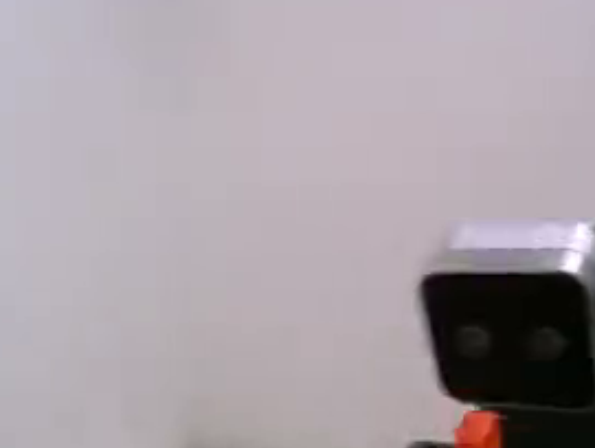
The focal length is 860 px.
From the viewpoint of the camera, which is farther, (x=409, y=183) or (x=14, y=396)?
(x=409, y=183)

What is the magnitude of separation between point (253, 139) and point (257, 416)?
0.342 m

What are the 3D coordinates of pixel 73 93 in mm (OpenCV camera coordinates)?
(-199, -115, 792)

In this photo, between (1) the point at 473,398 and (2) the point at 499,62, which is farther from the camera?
(2) the point at 499,62

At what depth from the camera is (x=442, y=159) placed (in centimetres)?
92.1

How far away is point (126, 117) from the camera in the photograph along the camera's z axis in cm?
88.0

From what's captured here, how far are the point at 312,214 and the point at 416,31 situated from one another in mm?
228

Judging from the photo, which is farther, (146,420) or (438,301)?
(146,420)

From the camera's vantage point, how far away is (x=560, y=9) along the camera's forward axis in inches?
33.65

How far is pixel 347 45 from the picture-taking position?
0.924 m

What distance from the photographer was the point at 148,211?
940 millimetres

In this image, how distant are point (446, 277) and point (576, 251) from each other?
31 millimetres

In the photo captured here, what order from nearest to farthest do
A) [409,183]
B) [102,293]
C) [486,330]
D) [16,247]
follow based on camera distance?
1. [486,330]
2. [16,247]
3. [102,293]
4. [409,183]

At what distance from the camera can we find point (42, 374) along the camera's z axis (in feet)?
2.535

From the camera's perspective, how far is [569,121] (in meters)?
0.873

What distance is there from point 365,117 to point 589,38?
9.55 inches

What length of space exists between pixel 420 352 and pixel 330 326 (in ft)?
0.360

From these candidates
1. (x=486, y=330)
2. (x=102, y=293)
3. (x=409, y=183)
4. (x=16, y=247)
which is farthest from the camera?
(x=409, y=183)

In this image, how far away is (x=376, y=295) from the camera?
0.977 meters

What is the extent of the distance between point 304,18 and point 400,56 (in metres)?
0.111

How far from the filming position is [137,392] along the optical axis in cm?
93.6

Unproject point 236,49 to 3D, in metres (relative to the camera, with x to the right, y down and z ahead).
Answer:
(-0.065, -0.188, 0.960)

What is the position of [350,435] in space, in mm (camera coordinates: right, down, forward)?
(65, 258, 1026)
